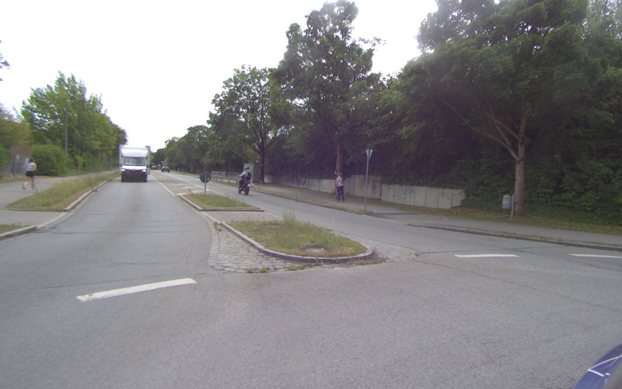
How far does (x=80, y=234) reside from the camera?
7.74m

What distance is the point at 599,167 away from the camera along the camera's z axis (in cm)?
1409

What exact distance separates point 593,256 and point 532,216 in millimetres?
6930

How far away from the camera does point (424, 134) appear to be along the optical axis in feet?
70.4

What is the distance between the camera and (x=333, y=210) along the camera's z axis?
52.8 feet

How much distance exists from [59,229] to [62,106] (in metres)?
39.8

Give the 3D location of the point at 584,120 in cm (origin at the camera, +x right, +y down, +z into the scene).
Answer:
(1202, -314, 1590)

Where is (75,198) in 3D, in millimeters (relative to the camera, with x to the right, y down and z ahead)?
(-9057, 169, 13915)

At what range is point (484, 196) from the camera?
17.2m

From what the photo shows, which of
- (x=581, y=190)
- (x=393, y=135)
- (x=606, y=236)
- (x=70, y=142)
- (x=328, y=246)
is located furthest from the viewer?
(x=70, y=142)

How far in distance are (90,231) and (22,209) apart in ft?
14.7

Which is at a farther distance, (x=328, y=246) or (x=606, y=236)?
(x=606, y=236)

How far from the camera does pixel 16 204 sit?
37.7 feet

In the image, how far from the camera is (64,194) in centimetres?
1460

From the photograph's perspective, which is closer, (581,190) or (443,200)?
(581,190)

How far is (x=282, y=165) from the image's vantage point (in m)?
45.7

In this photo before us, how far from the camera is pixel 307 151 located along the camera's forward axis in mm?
33329

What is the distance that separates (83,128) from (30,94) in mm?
7886

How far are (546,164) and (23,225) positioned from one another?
1849cm

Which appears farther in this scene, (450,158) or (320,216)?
(450,158)

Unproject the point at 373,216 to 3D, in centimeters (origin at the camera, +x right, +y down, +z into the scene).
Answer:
(252, 86, 1450)

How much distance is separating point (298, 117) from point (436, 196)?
9.81m

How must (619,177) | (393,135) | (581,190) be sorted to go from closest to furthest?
(619,177)
(581,190)
(393,135)
